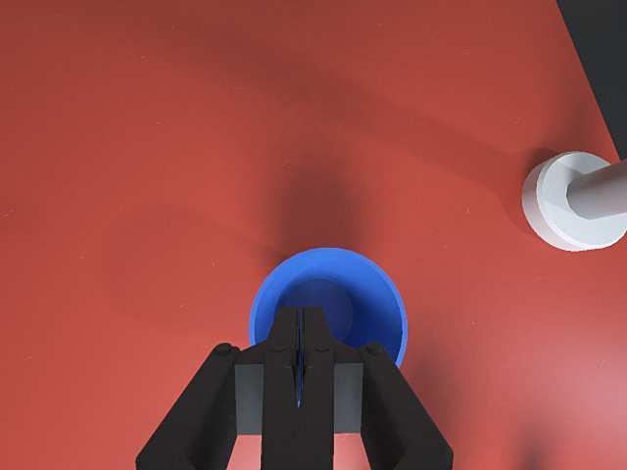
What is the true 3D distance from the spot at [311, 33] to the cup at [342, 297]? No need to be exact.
0.26 meters

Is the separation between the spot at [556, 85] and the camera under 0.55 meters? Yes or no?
yes

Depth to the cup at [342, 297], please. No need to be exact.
0.25 meters

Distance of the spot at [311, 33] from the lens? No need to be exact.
0.29 meters

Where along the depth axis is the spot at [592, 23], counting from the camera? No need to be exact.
1.30 meters

